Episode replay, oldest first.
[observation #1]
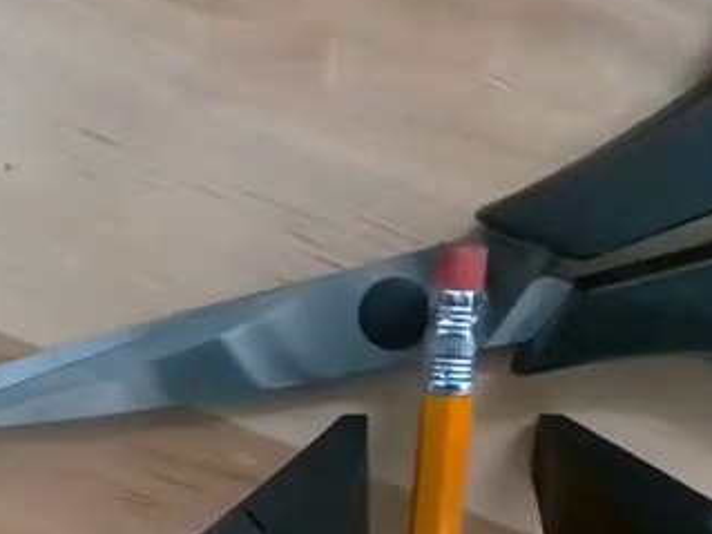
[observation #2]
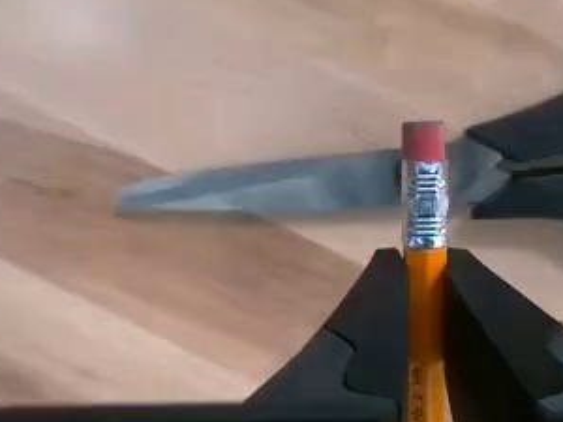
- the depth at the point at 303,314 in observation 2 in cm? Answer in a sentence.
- Relative to the camera, the point at 303,314 in observation 2 sits at a depth of 16.6 cm.
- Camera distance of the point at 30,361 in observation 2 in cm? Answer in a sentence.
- The distance between the lens and the point at 30,361 in observation 2 is 18.2 cm.
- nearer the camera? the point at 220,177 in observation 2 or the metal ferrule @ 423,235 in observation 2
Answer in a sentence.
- Of the point at 220,177 in observation 2 and the metal ferrule @ 423,235 in observation 2, the lower depth value goes to the metal ferrule @ 423,235 in observation 2.
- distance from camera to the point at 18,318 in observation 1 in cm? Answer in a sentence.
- The estimated depth of the point at 18,318 in observation 1 from the camera is 11.2 cm.
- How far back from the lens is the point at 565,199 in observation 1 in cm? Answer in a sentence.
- From where the picture was taken, the point at 565,199 in observation 1 is about 9.3 cm away.
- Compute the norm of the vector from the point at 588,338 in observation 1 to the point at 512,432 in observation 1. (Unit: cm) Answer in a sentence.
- The real-world distance between the point at 588,338 in observation 1 and the point at 512,432 in observation 1 is approximately 1.9 cm.
